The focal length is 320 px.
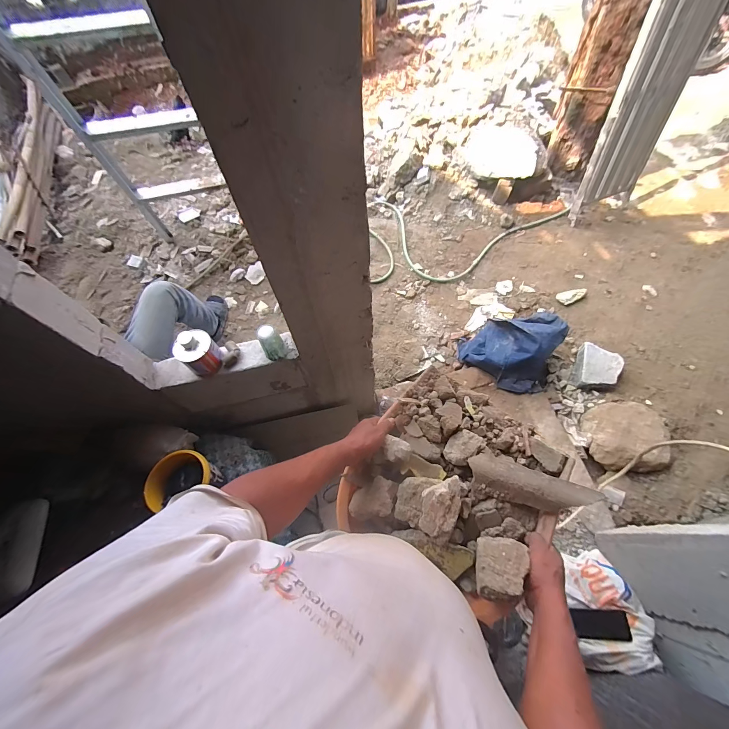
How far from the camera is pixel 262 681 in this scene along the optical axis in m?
0.17

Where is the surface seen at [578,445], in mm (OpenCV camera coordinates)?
(935, 353, 1395)

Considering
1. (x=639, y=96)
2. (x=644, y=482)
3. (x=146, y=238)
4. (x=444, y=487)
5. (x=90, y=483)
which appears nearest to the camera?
(x=444, y=487)

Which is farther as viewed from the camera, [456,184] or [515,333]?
[456,184]

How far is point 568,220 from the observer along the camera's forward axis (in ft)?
6.80

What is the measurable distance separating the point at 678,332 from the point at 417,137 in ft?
6.58

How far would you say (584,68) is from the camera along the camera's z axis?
1.75 meters

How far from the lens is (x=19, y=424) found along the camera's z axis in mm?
855

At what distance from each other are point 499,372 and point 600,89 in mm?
1753

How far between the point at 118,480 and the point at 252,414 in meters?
0.53

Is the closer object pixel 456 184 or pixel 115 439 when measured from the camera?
pixel 115 439

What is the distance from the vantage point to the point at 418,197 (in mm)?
2216

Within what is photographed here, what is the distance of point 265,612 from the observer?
0.20 meters

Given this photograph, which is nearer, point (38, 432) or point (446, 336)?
point (38, 432)

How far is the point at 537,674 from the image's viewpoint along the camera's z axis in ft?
1.30

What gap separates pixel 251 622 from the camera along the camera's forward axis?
0.634 ft

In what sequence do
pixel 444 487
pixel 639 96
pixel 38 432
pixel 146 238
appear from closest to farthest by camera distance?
pixel 444 487 → pixel 38 432 → pixel 639 96 → pixel 146 238

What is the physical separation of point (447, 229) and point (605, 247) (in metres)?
0.99

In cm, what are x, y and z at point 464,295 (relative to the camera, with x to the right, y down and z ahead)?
(59.3, -41.2, 189.9)

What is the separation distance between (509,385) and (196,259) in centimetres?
198.4

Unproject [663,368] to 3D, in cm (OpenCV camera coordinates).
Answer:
(151.9, 2.0, 162.4)

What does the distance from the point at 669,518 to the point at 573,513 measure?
16.10 inches

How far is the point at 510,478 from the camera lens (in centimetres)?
56.4
